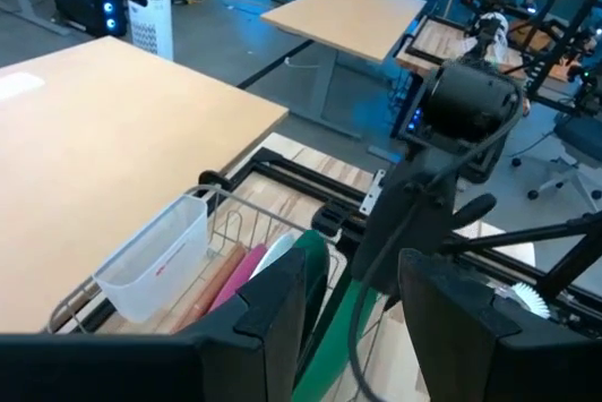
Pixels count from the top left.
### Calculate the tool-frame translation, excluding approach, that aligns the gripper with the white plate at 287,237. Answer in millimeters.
left by 54 millimeters and down by 167 millimeters

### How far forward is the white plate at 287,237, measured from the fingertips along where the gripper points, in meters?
around 0.371 meters

